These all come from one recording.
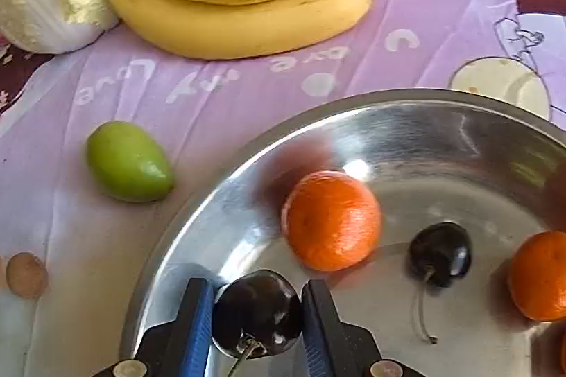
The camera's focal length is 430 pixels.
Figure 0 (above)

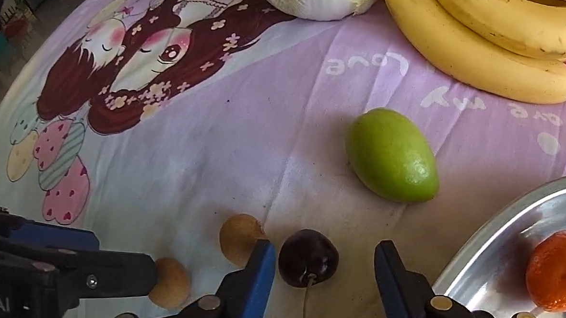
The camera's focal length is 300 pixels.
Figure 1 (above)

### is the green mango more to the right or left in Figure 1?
right

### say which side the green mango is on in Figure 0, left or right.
left

